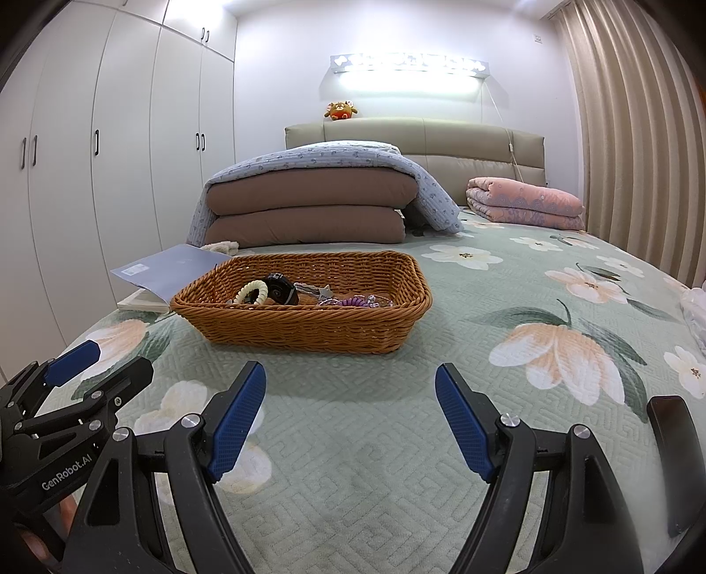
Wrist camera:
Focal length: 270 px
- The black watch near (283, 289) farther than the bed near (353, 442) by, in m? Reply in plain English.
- The additional distance from the camera to the black watch near (283, 289), beyond the bed near (353, 442), is 0.144 metres.
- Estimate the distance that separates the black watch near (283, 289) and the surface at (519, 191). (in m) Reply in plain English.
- Measured point to point, the black watch near (283, 289) and the surface at (519, 191) are 1.259 metres apart.
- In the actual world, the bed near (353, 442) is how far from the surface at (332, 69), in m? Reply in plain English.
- Measured point to point, the bed near (353, 442) and the surface at (332, 69) are 2.232 metres apart.
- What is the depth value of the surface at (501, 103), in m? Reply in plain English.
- The surface at (501, 103) is at a depth of 1.445 metres.
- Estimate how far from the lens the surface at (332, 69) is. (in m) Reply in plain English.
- The distance from the camera to the surface at (332, 69) comes out to 1.506 metres.
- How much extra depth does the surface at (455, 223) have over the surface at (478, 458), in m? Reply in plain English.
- The depth of the surface at (455, 223) minus the depth of the surface at (478, 458) comes out to 0.697 metres.
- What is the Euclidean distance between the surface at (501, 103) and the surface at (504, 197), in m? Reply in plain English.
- distance from the surface at (501, 103) to the surface at (504, 197) is roughly 1.127 metres
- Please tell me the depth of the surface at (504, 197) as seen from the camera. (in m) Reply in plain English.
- As far as I can tell, the surface at (504, 197) is 1.087 metres from the camera.
